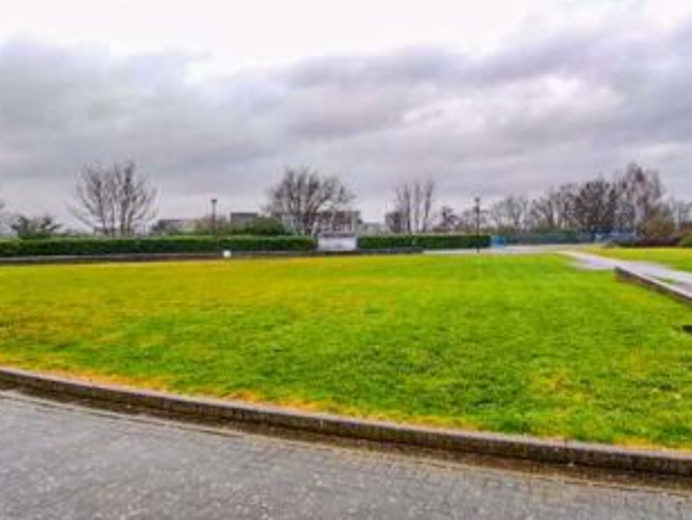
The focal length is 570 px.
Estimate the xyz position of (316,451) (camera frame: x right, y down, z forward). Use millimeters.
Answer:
(-190, 1583, 4931)

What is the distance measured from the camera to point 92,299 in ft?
53.2

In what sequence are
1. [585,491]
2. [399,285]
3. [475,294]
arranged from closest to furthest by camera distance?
1. [585,491]
2. [475,294]
3. [399,285]

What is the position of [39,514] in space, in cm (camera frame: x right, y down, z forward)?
(-187, 160, 414)

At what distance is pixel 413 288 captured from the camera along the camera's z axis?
17.3 meters

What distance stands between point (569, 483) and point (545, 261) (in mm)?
29507

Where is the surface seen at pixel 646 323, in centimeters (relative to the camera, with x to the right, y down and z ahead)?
(526, 115, 923)

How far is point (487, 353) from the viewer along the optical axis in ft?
25.2

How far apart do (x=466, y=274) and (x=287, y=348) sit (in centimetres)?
1491

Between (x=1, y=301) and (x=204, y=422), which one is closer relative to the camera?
(x=204, y=422)

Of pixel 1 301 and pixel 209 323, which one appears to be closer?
pixel 209 323

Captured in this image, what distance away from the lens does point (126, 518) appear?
3.98 m

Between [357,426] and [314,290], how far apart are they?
12.2m

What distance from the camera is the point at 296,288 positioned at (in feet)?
60.1

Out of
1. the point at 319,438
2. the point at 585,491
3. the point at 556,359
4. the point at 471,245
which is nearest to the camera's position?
the point at 585,491

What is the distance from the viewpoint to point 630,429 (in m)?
4.50

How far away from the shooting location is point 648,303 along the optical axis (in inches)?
462

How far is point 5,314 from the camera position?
13.2m

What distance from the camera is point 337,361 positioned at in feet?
24.8

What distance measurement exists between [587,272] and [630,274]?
4766 millimetres

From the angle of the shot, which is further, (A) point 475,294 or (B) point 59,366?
(A) point 475,294

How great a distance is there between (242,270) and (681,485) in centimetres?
2687

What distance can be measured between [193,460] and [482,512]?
2.41 meters
